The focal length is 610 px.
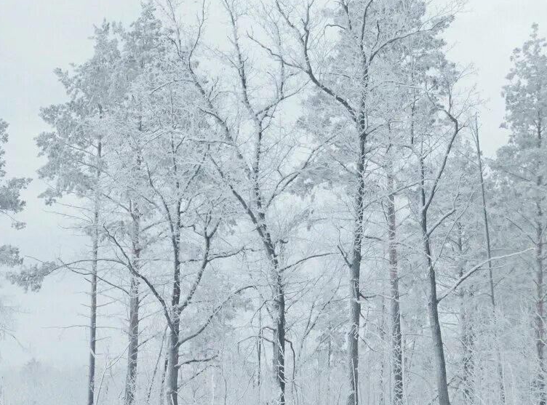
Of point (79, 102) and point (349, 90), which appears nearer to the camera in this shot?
point (349, 90)

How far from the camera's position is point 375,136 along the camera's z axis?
14217 mm

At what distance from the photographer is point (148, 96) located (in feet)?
47.6

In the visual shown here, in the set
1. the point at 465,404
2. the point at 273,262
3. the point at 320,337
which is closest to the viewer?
the point at 273,262

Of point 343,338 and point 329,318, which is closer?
point 329,318

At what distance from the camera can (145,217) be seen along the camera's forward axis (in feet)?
52.1

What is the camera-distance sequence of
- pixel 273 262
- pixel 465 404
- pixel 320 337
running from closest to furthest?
1. pixel 273 262
2. pixel 320 337
3. pixel 465 404

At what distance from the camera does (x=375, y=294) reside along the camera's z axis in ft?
47.5

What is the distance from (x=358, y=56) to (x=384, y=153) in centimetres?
263

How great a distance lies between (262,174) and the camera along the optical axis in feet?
42.3

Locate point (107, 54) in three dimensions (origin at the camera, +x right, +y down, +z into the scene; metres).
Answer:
(-5.88, -5.22, 21.36)

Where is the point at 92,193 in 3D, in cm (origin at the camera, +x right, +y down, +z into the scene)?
(-527, -26, 1769)

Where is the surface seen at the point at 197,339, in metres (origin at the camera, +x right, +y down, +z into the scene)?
(-2.15, 3.88, 17.25)

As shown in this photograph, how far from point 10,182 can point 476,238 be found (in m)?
19.0

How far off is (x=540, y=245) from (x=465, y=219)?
9.58ft

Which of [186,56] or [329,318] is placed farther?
[329,318]

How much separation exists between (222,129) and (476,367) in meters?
12.1

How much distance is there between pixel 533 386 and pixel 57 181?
17620 millimetres

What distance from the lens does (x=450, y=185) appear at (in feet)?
52.5

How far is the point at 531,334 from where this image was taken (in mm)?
23234

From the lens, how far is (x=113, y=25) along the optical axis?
21.5m

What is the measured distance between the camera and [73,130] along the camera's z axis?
20.2 meters

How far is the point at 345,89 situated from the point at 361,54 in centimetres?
91
